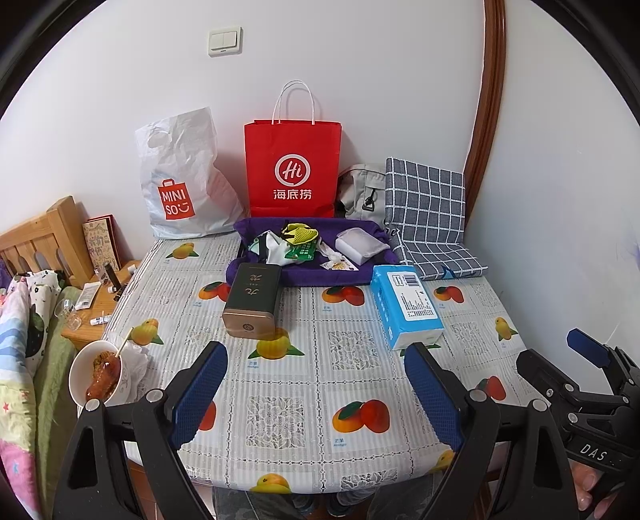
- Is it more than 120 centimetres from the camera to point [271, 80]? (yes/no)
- No.
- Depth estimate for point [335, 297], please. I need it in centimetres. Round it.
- 48 centimetres.
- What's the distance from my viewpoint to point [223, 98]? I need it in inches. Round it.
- 20 inches.
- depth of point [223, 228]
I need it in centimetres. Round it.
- 59 centimetres.
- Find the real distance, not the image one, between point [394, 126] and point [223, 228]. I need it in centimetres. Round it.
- 57 centimetres.
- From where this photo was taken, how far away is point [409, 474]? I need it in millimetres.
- 238 millimetres.
